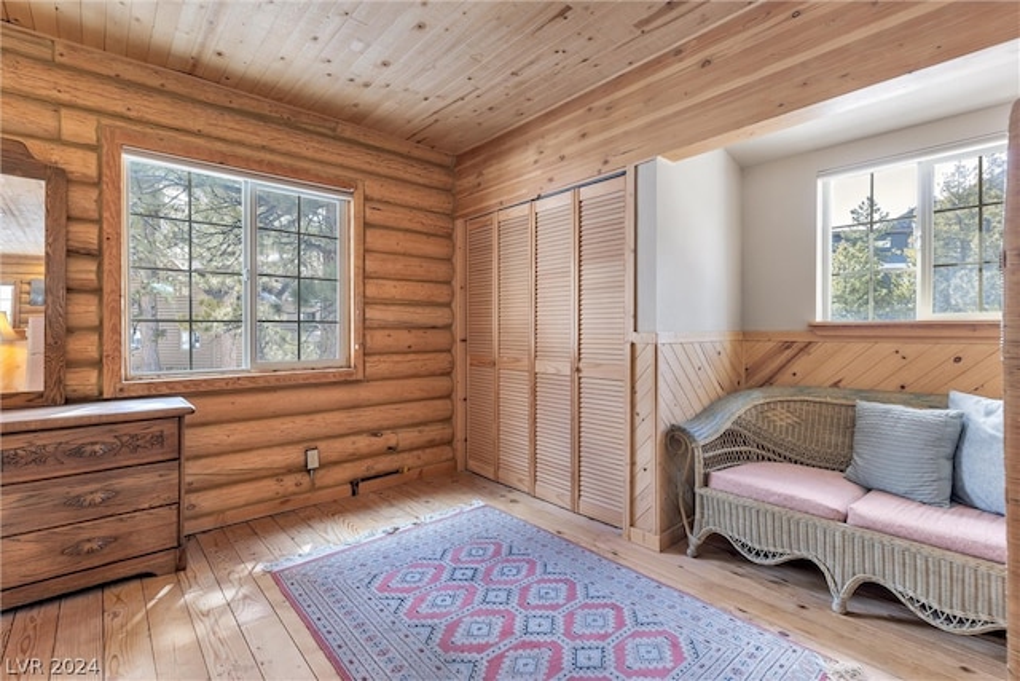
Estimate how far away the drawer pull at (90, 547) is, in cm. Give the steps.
Edge pixels: (65, 551), (115, 541)
Actual size: about 23.7 cm
Apparent size = sqrt((115 - 65)^2 + (551 - 541)^2) = 51 px
Focal length: about 480 px
Depth = focal length * actual size / apparent size = 480 * 23.7 / 51 = 223.1 cm
